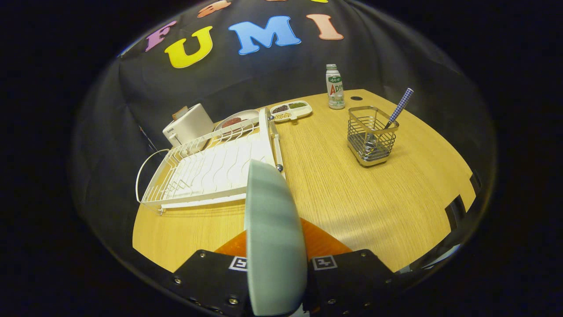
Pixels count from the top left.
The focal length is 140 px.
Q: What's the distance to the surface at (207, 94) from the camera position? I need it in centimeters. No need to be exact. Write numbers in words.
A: sixty-two centimetres
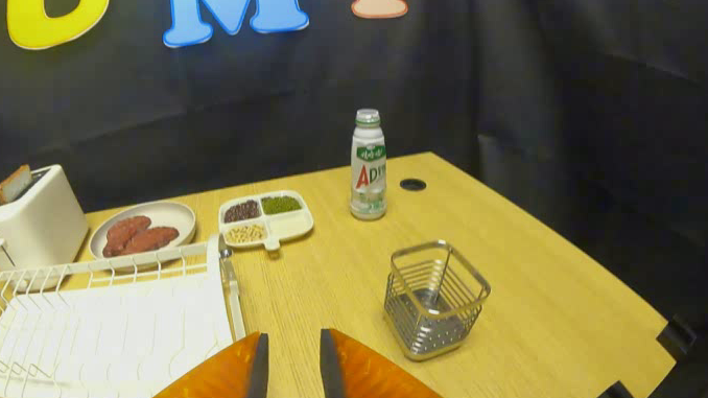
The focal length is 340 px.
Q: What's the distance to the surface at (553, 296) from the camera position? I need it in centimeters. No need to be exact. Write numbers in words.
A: thirty-eight centimetres
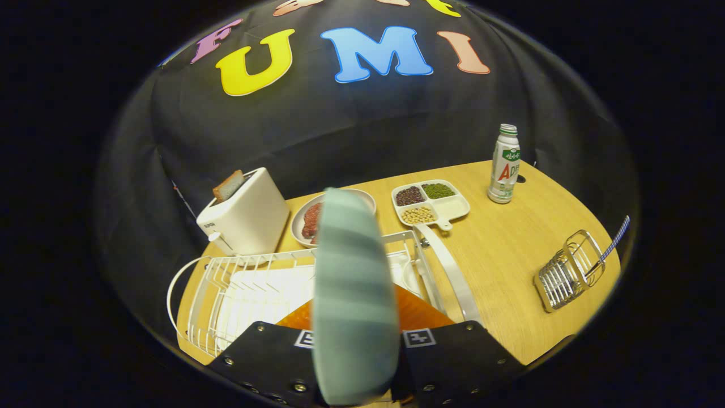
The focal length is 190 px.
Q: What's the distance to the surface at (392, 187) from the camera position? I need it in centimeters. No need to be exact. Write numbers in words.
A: fifty centimetres
